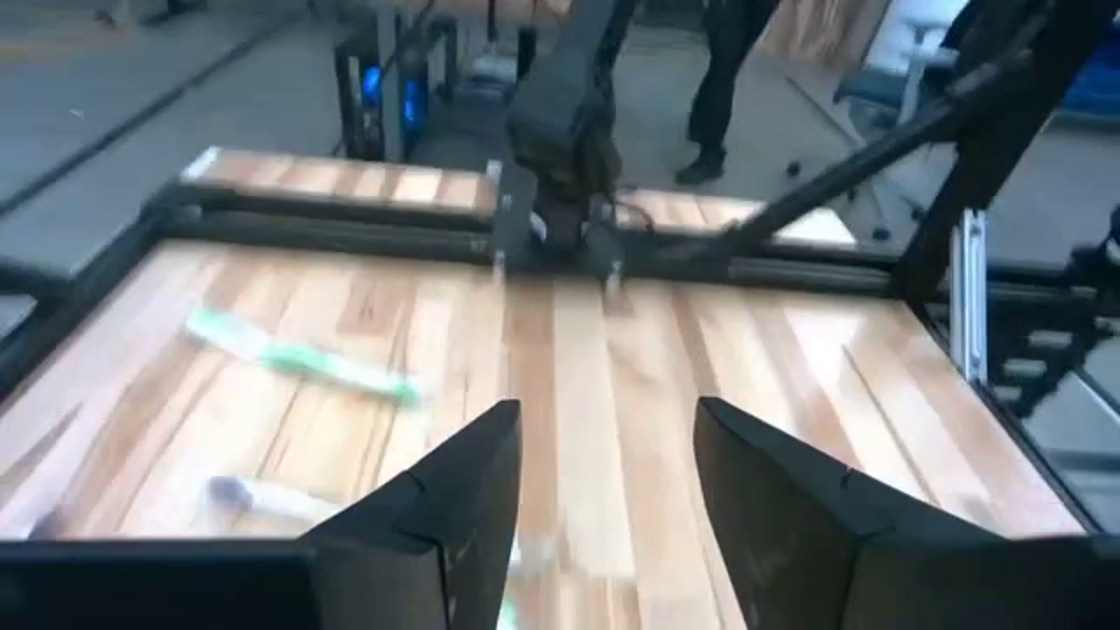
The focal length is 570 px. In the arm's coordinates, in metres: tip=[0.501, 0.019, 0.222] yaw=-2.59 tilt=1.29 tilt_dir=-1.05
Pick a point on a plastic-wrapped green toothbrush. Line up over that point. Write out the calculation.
Plastic-wrapped green toothbrush: at (216, 326)
Going straight down, the gripper lands: below the picture
Error right in the picture ≈ -0.260 m
Error up in the picture ≈ 0.273 m
Picture right, in the arm's axes = (cos(yaw), sin(yaw)) = (cos(-2.59), sin(-2.59)) = (-0.852, -0.524)
Picture up, in the arm's axes = (-sin(yaw), cos(yaw)) = (0.524, -0.852)
Move = error right · picture right + error up · picture up = -0.260 · (-0.852, -0.524) + 0.273 · (0.524, -0.852) = (0.365, -0.096) m
Target = tip + move = (0.501, 0.019) + (0.365, -0.096) = (0.866, -0.077) m
Length of the move = √(0.365² + (-0.096)²) = 0.377 m
Lined up to begin with (within 0.02 m)? 0.377 ≥ 0.02, so no
